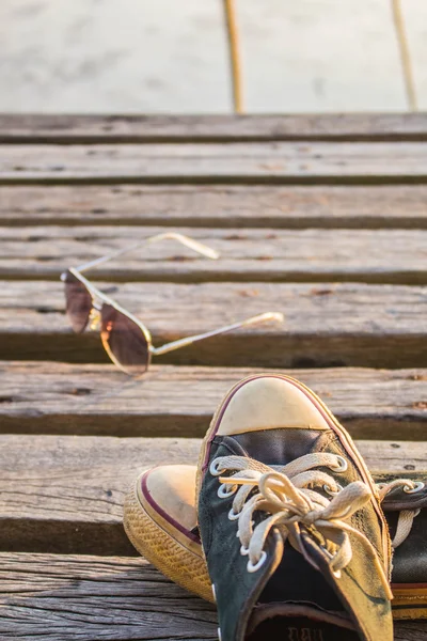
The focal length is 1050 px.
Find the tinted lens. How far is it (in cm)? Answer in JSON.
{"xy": [124, 341], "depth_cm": 82.3}
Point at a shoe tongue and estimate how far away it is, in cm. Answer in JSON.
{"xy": [291, 558], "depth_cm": 58.1}
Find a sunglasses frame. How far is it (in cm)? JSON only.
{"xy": [144, 330], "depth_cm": 81.4}
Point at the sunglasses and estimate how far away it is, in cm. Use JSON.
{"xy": [121, 322], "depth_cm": 83.6}
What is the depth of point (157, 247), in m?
1.003
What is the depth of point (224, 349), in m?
0.866
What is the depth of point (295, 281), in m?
0.947
